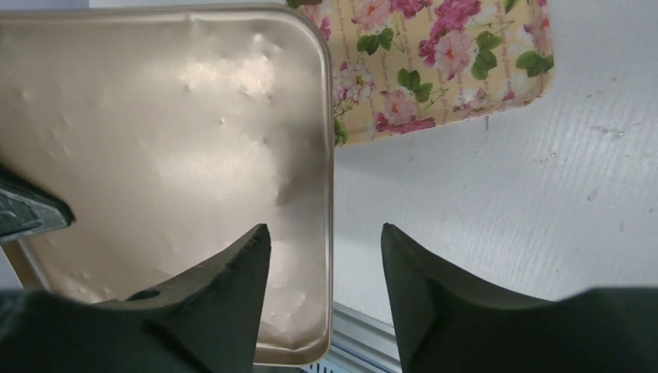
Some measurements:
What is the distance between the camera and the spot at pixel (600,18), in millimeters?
234 millimeters
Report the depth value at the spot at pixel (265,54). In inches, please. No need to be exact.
5 inches
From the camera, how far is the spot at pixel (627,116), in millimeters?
238 millimeters
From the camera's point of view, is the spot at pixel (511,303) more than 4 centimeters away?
yes
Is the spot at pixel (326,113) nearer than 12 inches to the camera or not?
yes
